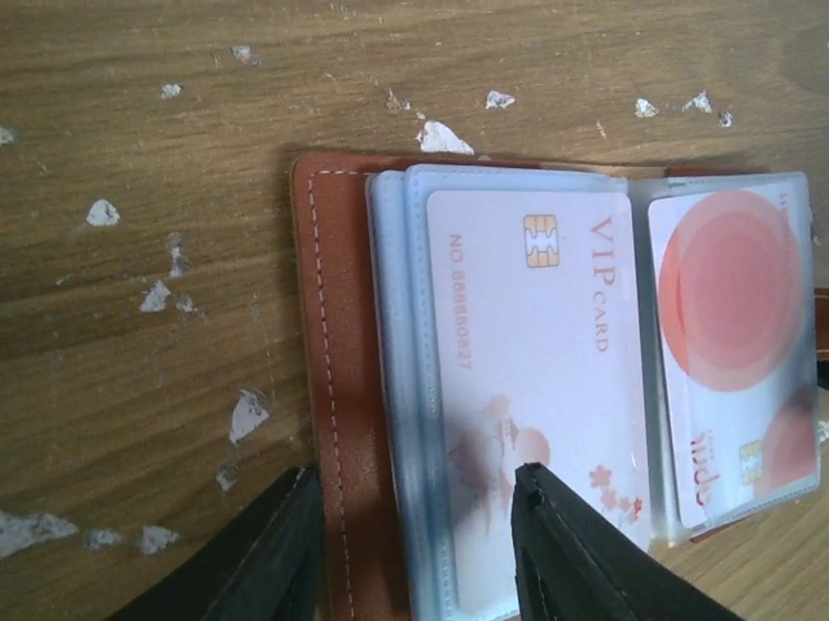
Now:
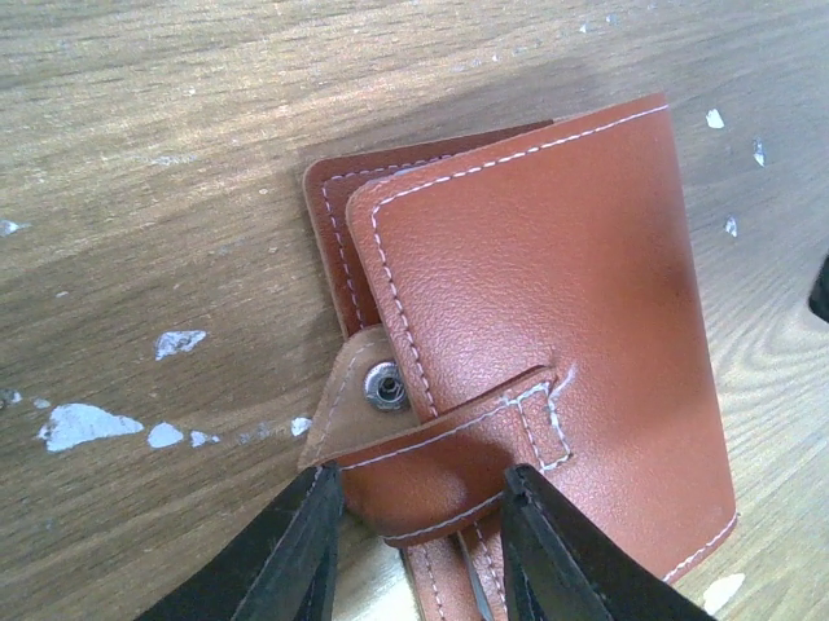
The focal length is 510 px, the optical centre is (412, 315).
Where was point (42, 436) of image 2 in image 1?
[418, 138]
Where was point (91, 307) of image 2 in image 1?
[453, 58]
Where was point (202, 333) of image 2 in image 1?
[513, 98]
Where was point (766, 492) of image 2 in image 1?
out of view
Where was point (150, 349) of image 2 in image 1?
[483, 99]
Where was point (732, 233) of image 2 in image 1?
out of view
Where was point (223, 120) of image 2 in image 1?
out of view
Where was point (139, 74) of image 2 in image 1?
out of view
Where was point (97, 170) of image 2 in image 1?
out of view
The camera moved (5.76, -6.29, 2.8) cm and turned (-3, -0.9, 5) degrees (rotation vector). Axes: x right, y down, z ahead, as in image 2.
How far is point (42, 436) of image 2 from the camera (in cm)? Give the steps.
In image 1: (418, 138)
Lens distortion: small
Without the rotation = (418, 138) rotated by (3, 0.9, -5) degrees = (409, 107)
Shift in x = 409 - 42 = 367 px
Pixels from centre = 409 - 412 = -3 px
Depth = (focal length * move right - pixels from centre * move ahead) / shift = (510 * 5.76 - (-3) * 2.8) / 367 = (2937.6 - (-8.4)) / 367 = 2946 / 367 = 8.0 cm
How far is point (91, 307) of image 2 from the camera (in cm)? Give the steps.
In image 1: (453, 58)
Lens distortion: small
Without the rotation = (453, 58) rotated by (3, 0.9, -5) degrees = (438, 20)
Shift in x = 438 - 91 = 347 px
Pixels from centre = 438 - 412 = 26 px
Depth = (focal length * move right - pixels from centre * move ahead) / shift = (510 * 5.76 - 26 * 2.8) / 347 = (2937.6 - 72.8) / 347 = 2864.8 / 347 = 8.3 cm
